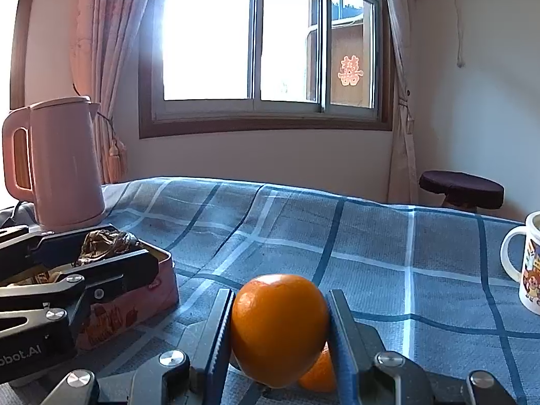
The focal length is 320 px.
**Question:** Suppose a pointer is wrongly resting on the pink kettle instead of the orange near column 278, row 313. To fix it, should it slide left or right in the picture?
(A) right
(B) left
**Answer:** A

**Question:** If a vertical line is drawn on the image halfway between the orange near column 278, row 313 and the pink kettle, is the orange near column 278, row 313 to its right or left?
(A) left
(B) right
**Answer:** B

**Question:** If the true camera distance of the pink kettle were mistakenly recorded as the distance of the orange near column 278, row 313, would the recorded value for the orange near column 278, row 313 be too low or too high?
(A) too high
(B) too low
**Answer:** A

